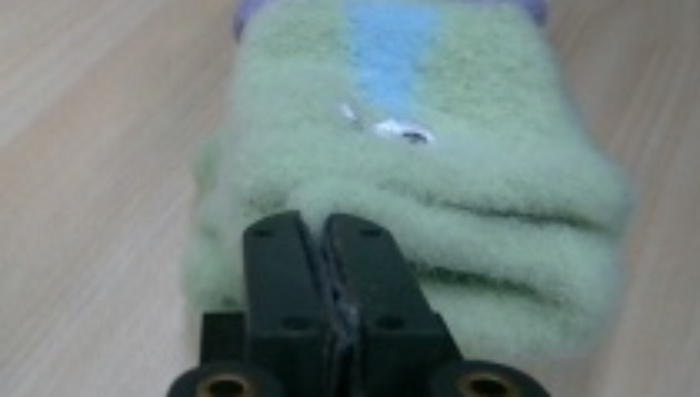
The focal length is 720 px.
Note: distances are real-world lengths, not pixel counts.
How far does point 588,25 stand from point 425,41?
4.92 inches

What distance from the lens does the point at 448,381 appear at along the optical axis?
2.80 inches

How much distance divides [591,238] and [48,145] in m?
0.136

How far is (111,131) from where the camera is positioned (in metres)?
0.190

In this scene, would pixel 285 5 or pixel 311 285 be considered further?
pixel 285 5

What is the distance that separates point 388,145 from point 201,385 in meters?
0.050

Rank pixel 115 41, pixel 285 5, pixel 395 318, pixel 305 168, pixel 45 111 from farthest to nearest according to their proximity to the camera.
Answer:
pixel 115 41, pixel 45 111, pixel 285 5, pixel 305 168, pixel 395 318

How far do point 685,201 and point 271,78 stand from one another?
0.420 feet

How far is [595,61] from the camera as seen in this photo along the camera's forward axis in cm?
23.4

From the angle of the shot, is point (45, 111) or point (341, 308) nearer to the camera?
point (341, 308)

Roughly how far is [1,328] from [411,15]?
11.0 centimetres

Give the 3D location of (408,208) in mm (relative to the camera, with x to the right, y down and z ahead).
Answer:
(8, 1, 102)

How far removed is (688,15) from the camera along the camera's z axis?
254 mm

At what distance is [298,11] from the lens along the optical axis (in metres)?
0.143

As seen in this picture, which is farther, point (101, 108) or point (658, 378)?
point (101, 108)

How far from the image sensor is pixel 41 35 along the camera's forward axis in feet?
0.684

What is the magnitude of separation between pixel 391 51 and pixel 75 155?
93 millimetres

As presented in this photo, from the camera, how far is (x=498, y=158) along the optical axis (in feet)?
0.353

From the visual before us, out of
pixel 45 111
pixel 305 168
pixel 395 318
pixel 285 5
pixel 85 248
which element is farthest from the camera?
pixel 45 111

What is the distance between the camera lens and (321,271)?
0.092 metres

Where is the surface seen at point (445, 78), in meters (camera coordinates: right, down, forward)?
(0.017, -0.022, 0.135)

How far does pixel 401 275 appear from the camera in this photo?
3.38 inches

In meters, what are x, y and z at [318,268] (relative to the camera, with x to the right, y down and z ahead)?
(-0.004, 0.009, 0.092)
